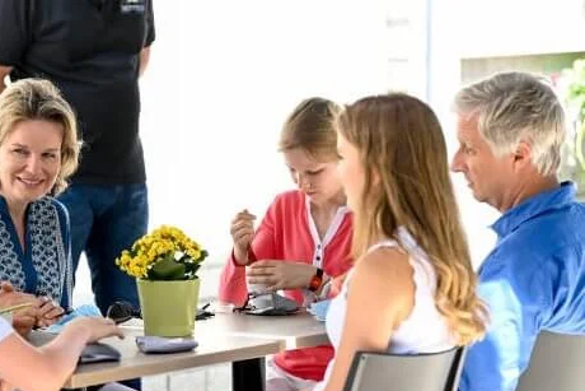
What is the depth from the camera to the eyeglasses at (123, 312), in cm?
484.9
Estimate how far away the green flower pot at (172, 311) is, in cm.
440.0
